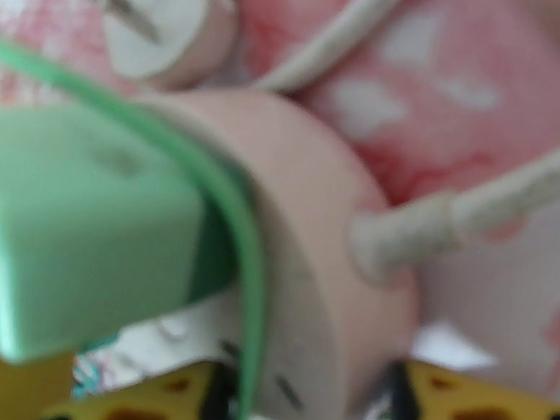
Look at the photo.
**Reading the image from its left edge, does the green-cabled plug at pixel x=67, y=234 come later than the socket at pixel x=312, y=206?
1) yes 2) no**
2

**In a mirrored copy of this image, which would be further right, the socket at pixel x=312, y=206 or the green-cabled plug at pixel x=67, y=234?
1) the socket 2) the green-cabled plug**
2

